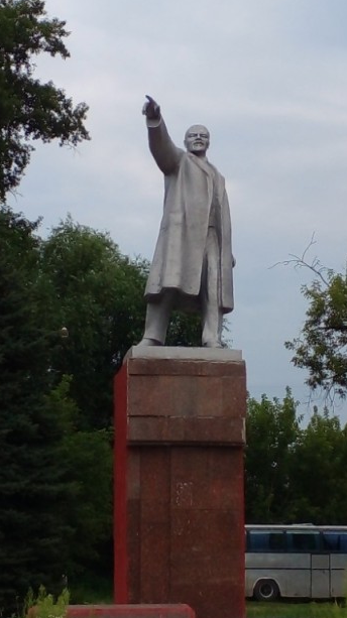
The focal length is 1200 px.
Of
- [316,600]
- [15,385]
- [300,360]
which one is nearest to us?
[15,385]

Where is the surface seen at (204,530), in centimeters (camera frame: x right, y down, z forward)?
(25, 183, 991)

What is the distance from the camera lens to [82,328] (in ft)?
88.8

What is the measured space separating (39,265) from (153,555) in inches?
669

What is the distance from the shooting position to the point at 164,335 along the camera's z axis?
422 inches

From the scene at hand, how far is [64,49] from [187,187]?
12489 millimetres

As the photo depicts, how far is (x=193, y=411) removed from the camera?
10.0 meters

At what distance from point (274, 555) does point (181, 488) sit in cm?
1566

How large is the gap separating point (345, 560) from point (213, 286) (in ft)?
51.6

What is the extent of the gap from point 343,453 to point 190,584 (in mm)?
22370

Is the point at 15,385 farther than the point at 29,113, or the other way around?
the point at 29,113

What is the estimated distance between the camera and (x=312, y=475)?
31.6m

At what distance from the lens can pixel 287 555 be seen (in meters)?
25.0

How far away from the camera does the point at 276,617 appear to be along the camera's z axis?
36.1 feet

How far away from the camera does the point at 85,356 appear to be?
27923mm

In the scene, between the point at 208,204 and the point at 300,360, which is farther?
the point at 300,360

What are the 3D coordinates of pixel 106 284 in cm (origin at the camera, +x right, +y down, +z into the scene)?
(-164, -59, 2948)

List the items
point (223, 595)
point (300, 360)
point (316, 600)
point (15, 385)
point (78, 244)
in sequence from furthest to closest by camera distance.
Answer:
point (78, 244), point (316, 600), point (300, 360), point (15, 385), point (223, 595)

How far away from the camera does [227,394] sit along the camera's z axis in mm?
10115

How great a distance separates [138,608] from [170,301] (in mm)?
3281

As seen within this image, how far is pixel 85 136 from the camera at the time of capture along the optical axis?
75.5 ft

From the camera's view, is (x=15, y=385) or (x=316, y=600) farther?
(x=316, y=600)

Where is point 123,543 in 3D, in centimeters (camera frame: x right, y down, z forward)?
(-41, 195, 997)
